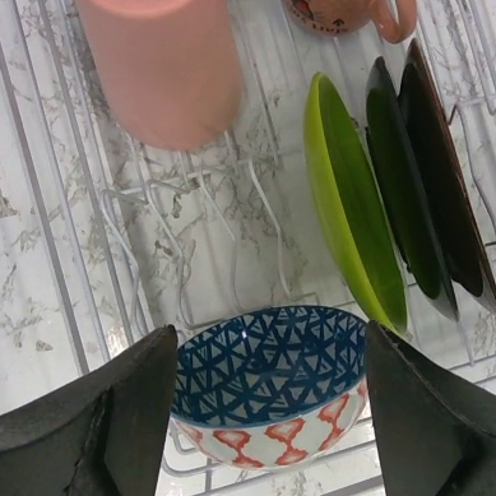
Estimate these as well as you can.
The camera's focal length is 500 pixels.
### Should a centred tool travel away from or towards the left side of the frame to grab the lime-green plate near (325, 149)?
Away from

### Should a rope on the dark plate near (404, 200) be pulled leftwards to centre it in the frame?
Yes

### Suppose someone pokes the dark plate near (404, 200) so it slides right in the picture; does it go away from the centre or toward the centre of the frame?
Away from the centre

